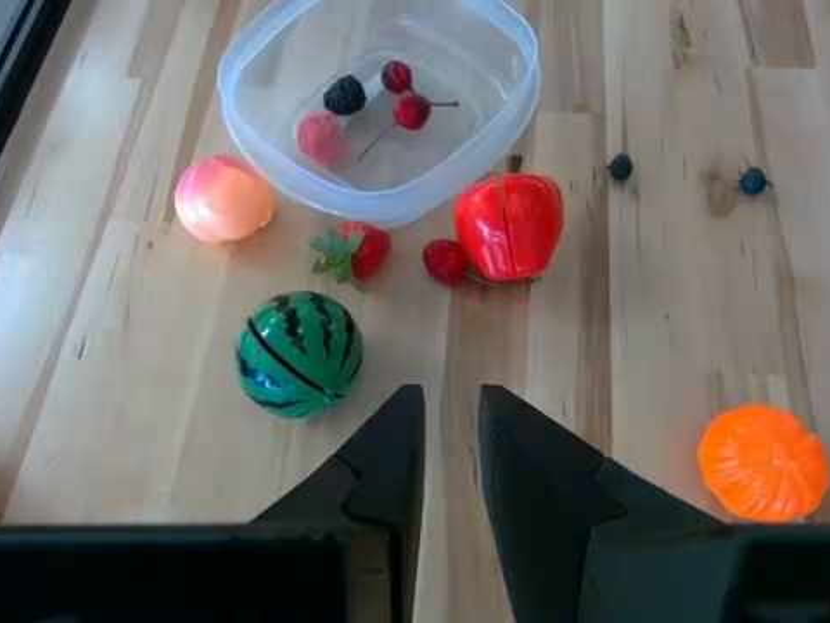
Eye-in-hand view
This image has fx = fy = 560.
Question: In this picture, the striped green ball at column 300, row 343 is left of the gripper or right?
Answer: That's left.

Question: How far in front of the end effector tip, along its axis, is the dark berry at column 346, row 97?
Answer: Around 28.2 centimeters forward.

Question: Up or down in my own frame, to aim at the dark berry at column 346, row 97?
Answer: Move the hand up.

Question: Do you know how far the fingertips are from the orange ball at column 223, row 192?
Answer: 24.6 centimeters away.

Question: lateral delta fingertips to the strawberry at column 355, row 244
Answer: 4.1 centimeters left.

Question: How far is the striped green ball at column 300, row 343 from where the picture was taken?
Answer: Somewhere near 25.1 centimeters.

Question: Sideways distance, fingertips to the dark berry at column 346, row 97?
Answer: About 5.2 centimeters left.

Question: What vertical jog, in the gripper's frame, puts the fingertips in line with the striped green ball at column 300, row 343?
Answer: Go 4.2 centimeters down.

